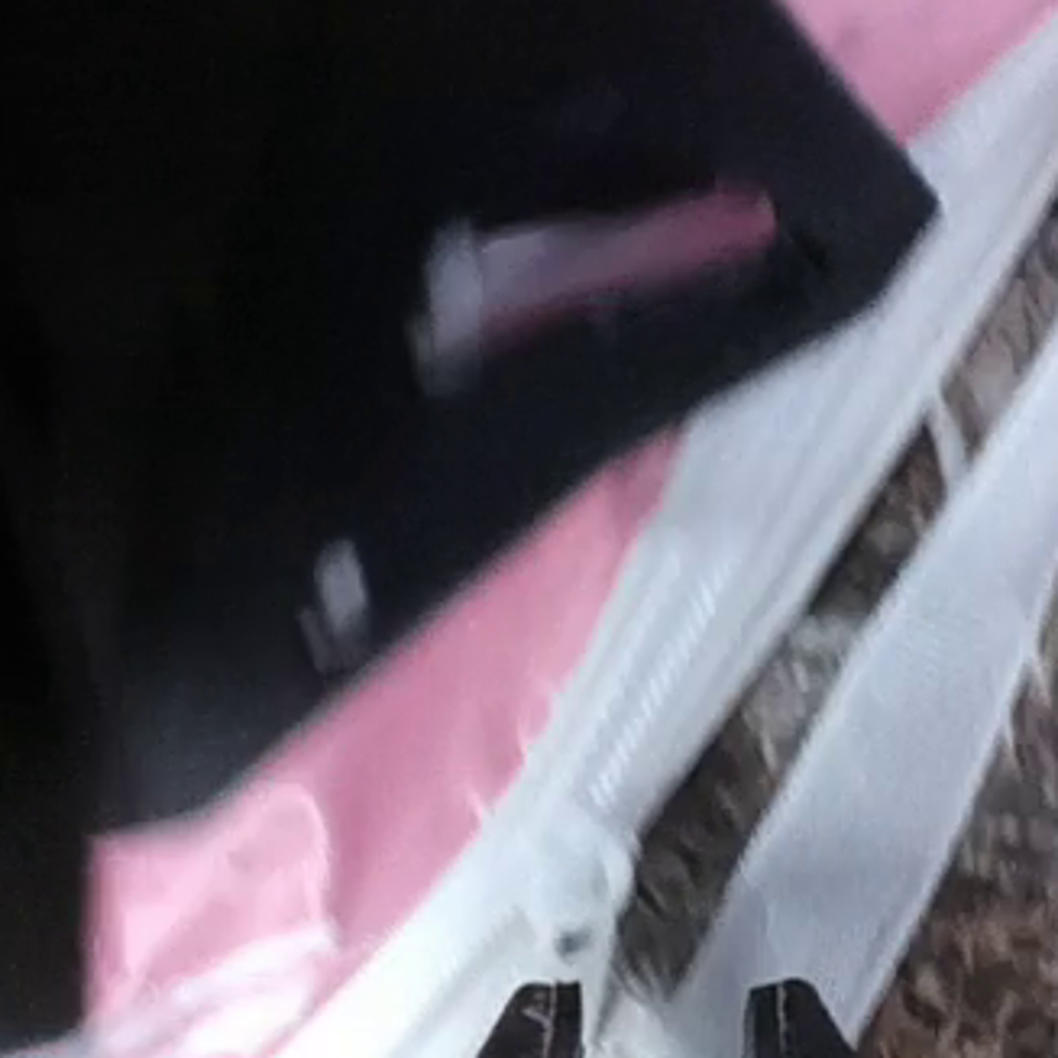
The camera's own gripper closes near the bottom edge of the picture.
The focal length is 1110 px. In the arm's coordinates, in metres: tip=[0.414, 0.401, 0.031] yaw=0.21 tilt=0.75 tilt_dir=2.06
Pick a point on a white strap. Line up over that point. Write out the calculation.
White strap: pixel (852, 849)
Where the gripper would land: (704, 990)
Offset right in the image ≈ 0.016 m
Offset up in the image ≈ 0.016 m
Image right, in the arm's axes = (cos(yaw), sin(yaw)) = (cos(0.21), sin(0.21)) = (0.978, 0.208)
Image up, in the arm's axes = (-sin(yaw), cos(yaw)) = (-0.208, 0.978)
Move = offset right × image right + offset up × image up = 0.016 × (0.978, 0.208) + 0.016 × (-0.208, 0.978) = (0.012, 0.019) m
New position = tip + move = (0.414, 0.401) + (0.012, 0.019) = (0.426, 0.420) m
Distance to move = √(0.012² + 0.019²) = 0.022 m
Already lined up (within 0.02 m)? 0.022 ≥ 0.02, so no
